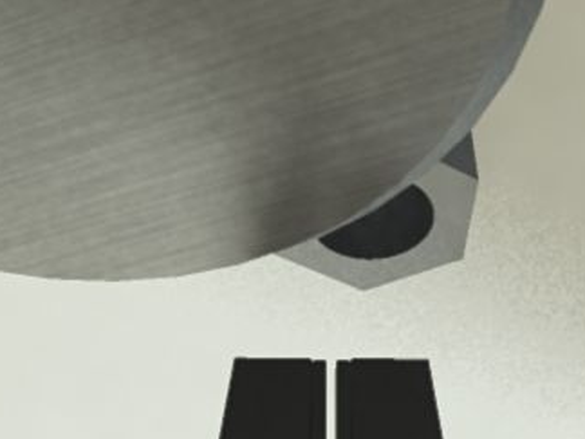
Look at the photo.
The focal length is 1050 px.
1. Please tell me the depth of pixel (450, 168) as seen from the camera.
That's 5.0 inches.
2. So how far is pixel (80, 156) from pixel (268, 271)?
roughly 2.7 inches
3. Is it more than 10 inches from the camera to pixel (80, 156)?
No
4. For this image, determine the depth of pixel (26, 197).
Estimated at 4.0 inches.
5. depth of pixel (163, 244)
I'd say 4.2 inches.
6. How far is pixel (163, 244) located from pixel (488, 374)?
Straight line: 3.7 inches.
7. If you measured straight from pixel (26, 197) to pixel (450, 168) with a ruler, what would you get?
Looks like 2.1 inches.
